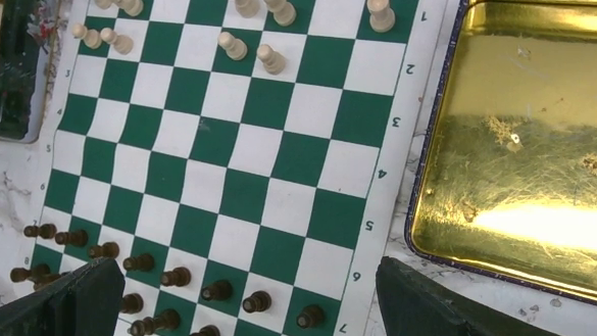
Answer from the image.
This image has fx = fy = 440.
What depth would a depth sensor at the camera report for the small cream wooden pawn @ [232, 44]? -> 33.4 cm
How far does the arm still need to advance before the fingertips are even with the shiny gold rectangular metal tray @ [553, 202]? -> 9.3 cm
How far to the left or right of where the gripper is pointing is the small cream wooden pawn @ [232, 44]? -> 1.7 cm to the left
Operator check: the chessboard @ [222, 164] left or right of TCP? -> left
Along the approach direction, how far must the gripper still advance to reach the chessboard? -> 17.4 cm
